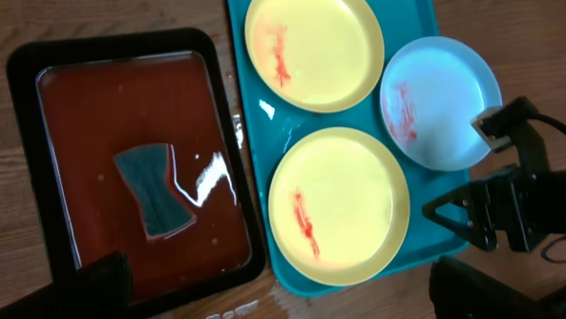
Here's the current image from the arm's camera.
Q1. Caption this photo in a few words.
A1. Stained plates beside a dark red tray

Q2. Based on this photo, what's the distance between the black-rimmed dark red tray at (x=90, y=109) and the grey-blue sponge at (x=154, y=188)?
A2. Approximately 0.107 metres

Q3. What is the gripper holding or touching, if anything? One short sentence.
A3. The gripper doesn't appear to be holding anything.

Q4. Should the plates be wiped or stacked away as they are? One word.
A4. Wiped

